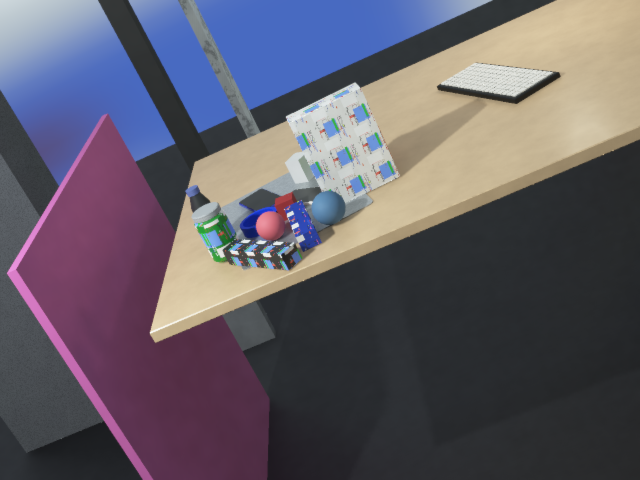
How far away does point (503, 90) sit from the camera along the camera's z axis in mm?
2235

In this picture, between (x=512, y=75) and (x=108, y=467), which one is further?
(x=108, y=467)

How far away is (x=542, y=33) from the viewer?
99.59 inches

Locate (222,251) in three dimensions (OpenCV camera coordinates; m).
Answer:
(-0.208, 0.025, 2.061)

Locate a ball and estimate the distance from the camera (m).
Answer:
(270, 225), 2.047 m

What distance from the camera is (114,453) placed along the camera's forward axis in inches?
133.69

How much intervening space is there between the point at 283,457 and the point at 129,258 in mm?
838

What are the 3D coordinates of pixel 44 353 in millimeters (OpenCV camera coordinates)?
(-1002, 413, 3506)

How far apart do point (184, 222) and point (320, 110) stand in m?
0.61

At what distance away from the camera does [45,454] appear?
361.2 cm

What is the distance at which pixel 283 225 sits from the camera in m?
2.06

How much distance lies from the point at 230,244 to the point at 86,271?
37.5cm

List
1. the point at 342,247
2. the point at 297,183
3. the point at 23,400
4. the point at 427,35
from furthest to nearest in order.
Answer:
the point at 427,35 > the point at 23,400 > the point at 297,183 > the point at 342,247

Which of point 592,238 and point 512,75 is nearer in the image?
point 512,75

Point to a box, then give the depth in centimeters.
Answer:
(302, 226), 198.5 centimeters

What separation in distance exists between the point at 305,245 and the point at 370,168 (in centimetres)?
24.3

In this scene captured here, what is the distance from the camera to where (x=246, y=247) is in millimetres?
2012

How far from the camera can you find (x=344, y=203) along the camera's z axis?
78.86 inches

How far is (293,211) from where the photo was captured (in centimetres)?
208.0
